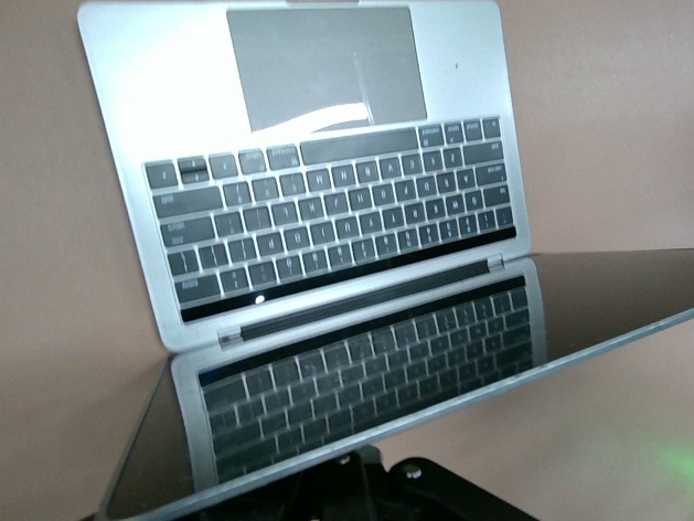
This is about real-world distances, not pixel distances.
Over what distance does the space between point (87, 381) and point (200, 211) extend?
4.94 inches

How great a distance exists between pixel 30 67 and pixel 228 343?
195 mm

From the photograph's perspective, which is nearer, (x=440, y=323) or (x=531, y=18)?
(x=440, y=323)

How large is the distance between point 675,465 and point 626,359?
0.16 m

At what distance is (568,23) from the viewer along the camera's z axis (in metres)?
0.38

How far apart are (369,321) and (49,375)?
0.20 m

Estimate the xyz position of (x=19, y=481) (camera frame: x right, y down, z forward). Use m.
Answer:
(-0.194, 0.131, 0.253)

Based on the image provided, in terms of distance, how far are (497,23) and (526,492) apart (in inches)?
16.57

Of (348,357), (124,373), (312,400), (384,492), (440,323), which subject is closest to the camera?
(384,492)

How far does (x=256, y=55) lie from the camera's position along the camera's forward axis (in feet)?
0.92

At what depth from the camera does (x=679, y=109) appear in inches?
17.13

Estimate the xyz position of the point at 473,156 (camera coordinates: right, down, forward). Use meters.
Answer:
(0.103, -0.084, 0.345)

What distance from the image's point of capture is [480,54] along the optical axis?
1.121ft

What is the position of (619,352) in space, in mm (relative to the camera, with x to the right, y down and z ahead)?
(280, 95, 432)

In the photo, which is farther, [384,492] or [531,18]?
[531,18]

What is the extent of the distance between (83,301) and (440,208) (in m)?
0.26

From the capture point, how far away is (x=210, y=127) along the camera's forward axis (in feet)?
0.90

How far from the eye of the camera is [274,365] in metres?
0.21

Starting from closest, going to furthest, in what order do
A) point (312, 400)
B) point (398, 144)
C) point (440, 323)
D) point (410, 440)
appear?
point (312, 400)
point (440, 323)
point (398, 144)
point (410, 440)

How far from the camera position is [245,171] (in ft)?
0.93

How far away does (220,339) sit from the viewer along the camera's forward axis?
28.3 centimetres

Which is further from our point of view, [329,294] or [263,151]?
[329,294]

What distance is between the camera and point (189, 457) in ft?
0.40
